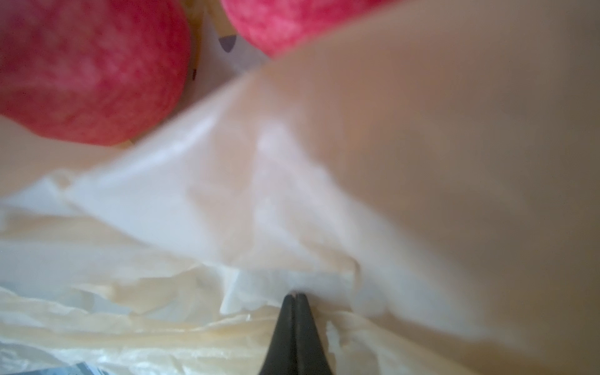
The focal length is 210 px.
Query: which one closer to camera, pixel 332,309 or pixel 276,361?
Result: pixel 276,361
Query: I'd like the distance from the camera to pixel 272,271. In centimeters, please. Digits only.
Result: 9.6
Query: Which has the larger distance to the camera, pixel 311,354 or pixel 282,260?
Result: pixel 282,260
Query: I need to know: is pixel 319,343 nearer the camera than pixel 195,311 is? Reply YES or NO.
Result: YES
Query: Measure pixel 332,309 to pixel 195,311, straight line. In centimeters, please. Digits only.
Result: 7.0
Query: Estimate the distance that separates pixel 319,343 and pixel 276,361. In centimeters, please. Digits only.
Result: 1.5
